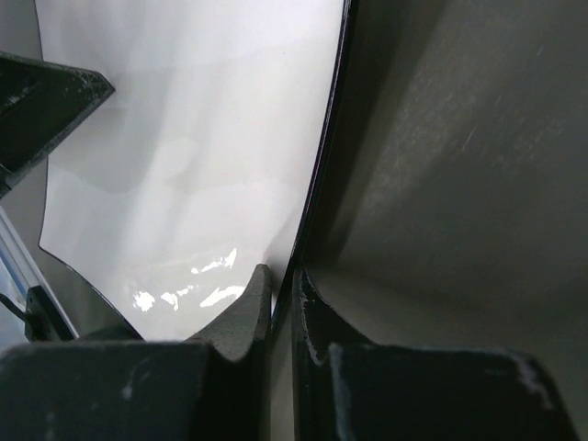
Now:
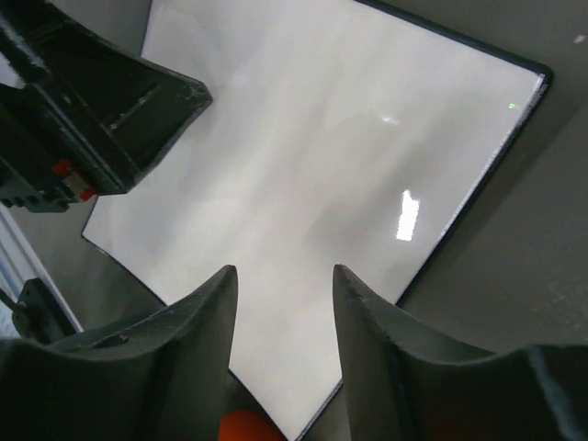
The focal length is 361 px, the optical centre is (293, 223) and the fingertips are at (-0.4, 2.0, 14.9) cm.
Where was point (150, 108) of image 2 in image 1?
[33, 106]
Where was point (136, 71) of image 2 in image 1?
[6, 68]
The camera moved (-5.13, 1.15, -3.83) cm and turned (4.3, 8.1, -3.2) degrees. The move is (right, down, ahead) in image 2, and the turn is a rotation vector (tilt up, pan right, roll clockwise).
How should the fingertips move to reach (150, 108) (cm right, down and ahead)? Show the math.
Same point in image 1: (33, 106)
Lens distortion: small
Corrected for the turn = (33, 106) rotated by (-4.3, -8.1, 3.2) degrees = (-39, 106)
Shift in x = -39 − 150 = -189 px
Pixels from centre = -39 − 293 = -332 px
Depth = (focal length × move right − pixels from centre × move ahead) ÷ shift = (361 × (-5.13) − (-332) × (-3.83)) ÷ (-189) = (-1851.93 − 1271.56) ÷ (-189) = -3123.49 ÷ (-189) = 16.5 cm
Right of the camera = (x − centre x) × depth ÷ focal length = (150 − 293) × 16.5 ÷ 361 = -6.5 cm
Down from the camera = (y − centre y) × depth ÷ focal length = (108 − 223) × 16.5 ÷ 361 = -5.3 cm
Offset = (right, down, depth) − fingertips = (-6.5, -5.3, 16.5) − (-0.4, 2.0, 14.9) = (-6.1, -7.3, 1.6) cm
Between the fingers? no
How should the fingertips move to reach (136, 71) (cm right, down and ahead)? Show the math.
Same point in image 1: (6, 68)
Lens distortion: small
Corrected for the turn = (6, 68) rotated by (-4.3, -8.1, 3.2) degrees = (-67, 62)
Shift in x = -67 − 136 = -203 px
Pixels from centre = -67 − 293 = -360 px
Depth = (focal length × move right − pixels from centre × move ahead) ÷ shift = (361 × (-5.13) − (-360) × (-3.83)) ÷ (-203) = (-1851.93 − 1378.8) ÷ (-203) = -3230.73 ÷ (-203) = 15.9 cm
Right of the camera = (x − centre x) × depth ÷ focal length = (136 − 293) × 15.9 ÷ 361 = -6.9 cm
Down from the camera = (y − centre y) × depth ÷ focal length = (71 − 223) × 15.9 ÷ 361 = -6.7 cm
Offset = (right, down, depth) − fingertips = (-6.9, -6.7, 15.9) − (-0.4, 2.0, 14.9) = (-6.5, -8.7, 1.0) cm
Between the fingers? no
